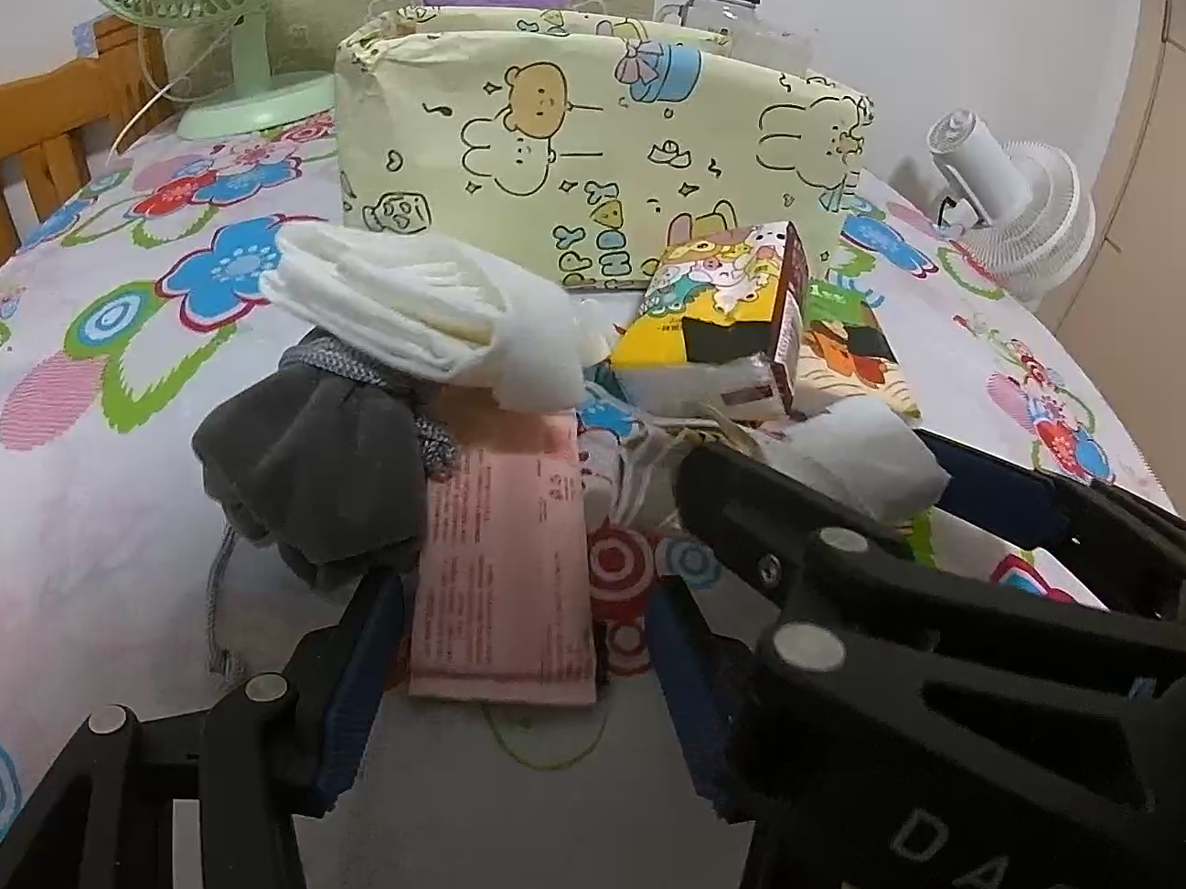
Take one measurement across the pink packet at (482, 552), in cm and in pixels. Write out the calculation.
Real size ≈ 3.7 cm
Endpoints: (421, 549), (587, 558)
Apparent size = √((587 - 421)² + (558 - 549)²) = 166 px
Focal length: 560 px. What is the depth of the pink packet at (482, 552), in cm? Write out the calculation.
Distance from the camera = focal length · real size / apparent size = 560 · 3.7 / 166 = 12.5 cm
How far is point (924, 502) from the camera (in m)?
0.12
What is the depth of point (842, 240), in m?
0.28
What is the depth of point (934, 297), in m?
0.25
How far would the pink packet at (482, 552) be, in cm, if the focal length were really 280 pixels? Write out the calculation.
Distance from the camera = focal length · real size / apparent size = 280 · 3.7 / 166 = 6.2 cm
